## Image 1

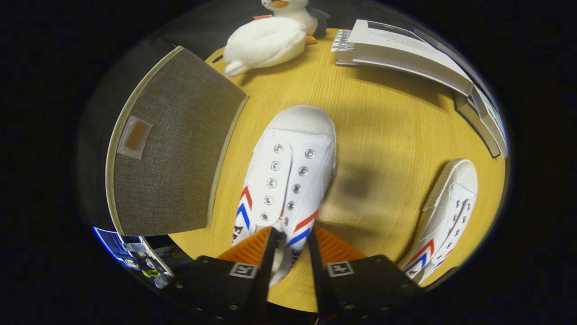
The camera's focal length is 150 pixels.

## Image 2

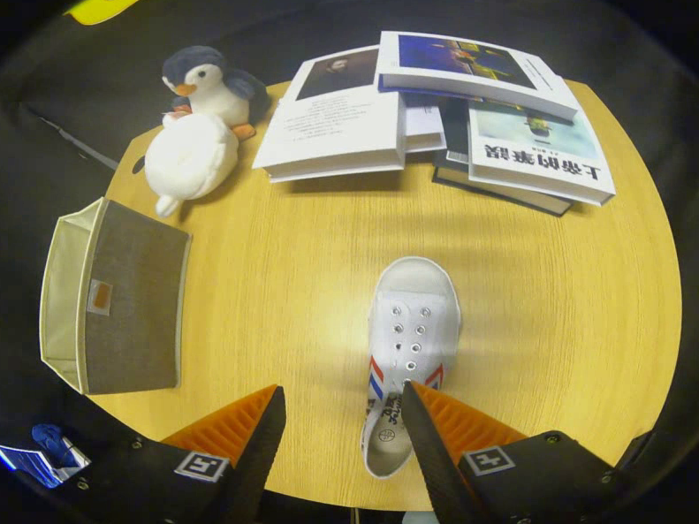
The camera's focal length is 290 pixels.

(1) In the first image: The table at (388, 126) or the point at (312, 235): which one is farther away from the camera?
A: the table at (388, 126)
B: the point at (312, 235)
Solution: A
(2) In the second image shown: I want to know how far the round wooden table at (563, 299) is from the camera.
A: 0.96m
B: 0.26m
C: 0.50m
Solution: B
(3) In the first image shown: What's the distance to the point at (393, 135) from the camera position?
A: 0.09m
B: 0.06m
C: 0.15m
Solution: C
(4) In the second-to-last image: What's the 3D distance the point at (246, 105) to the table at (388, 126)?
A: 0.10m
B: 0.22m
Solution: B
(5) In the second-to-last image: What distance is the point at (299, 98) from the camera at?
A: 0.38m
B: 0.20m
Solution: B
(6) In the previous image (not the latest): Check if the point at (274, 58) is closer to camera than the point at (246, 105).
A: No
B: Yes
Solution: B
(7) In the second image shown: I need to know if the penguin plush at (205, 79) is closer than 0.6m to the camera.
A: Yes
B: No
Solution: A
